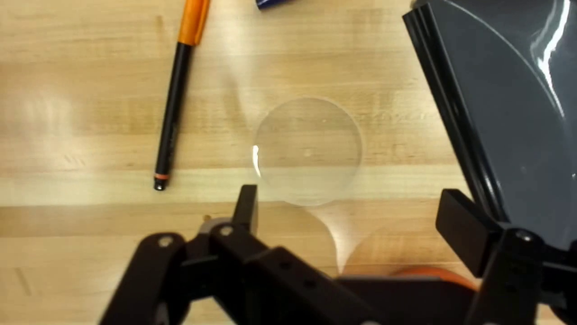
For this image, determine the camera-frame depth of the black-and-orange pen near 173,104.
22.2 centimeters
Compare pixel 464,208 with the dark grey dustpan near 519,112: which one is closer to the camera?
pixel 464,208
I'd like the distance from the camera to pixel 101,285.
27.2 centimeters
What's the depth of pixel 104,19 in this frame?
21.8 centimeters
